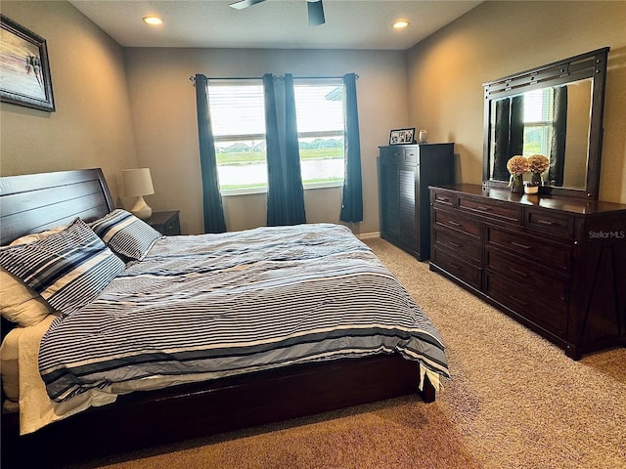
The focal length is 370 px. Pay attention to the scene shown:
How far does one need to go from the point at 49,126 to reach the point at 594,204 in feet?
12.5

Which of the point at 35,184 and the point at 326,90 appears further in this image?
the point at 326,90

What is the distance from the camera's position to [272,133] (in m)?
4.63

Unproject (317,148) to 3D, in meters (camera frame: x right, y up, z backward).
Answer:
(0.06, 1.17, -4.96)

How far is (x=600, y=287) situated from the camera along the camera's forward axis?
221 centimetres

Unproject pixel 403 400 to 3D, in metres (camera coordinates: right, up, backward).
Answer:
(0.47, -0.87, -1.92)

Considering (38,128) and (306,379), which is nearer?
(306,379)

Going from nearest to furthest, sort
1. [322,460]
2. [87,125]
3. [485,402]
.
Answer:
[322,460] → [485,402] → [87,125]

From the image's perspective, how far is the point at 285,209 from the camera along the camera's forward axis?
4.84m

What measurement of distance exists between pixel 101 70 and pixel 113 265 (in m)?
2.43

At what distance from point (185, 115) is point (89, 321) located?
3.50 metres

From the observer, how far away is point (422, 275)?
381 centimetres

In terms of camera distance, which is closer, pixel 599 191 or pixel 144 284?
pixel 144 284

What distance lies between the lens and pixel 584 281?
85.4 inches

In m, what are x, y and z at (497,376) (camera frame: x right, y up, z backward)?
(1.06, -0.82, -2.11)

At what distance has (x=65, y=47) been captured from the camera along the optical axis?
2.95 metres

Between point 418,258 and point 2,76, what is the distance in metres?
3.92

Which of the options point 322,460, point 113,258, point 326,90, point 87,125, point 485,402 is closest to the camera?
point 322,460

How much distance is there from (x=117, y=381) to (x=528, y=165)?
312cm

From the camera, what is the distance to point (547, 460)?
1547 mm

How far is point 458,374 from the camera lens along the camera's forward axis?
2145 millimetres

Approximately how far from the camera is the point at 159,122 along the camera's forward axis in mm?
4480

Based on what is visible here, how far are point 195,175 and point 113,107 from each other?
45.9 inches
